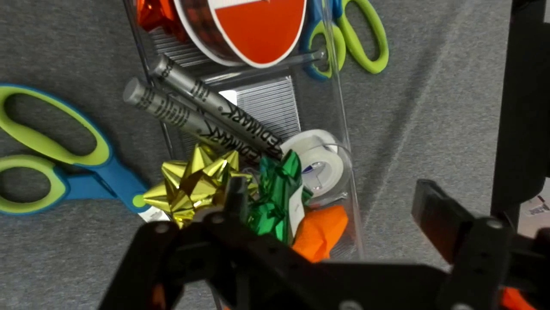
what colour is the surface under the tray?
The surface is grey.
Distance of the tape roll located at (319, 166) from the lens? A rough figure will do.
9 inches
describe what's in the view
A clear tray on a grey surface holds craft supplies such as markers, gift bows and tape, with scissors beside it and dark gripper parts in the foreground.
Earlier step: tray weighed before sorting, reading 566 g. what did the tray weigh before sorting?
It weighed 566 g.
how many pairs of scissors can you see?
There are two pairs of scissors.
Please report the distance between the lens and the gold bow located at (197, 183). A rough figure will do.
7 inches
